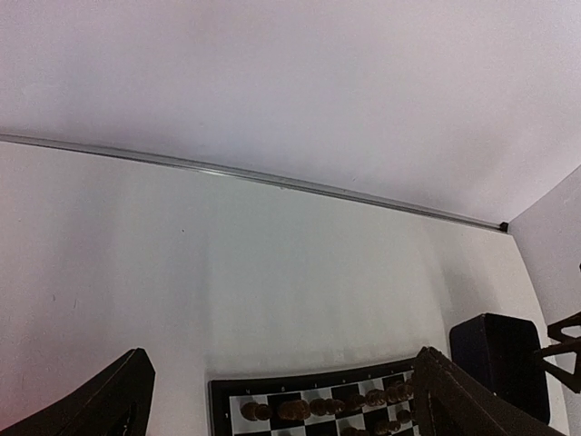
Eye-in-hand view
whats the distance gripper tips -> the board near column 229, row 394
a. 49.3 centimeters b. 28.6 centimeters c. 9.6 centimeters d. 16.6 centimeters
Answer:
d
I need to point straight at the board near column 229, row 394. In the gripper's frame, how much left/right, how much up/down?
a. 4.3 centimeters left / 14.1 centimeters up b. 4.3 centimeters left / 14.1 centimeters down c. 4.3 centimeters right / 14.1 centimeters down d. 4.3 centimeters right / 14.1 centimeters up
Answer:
b
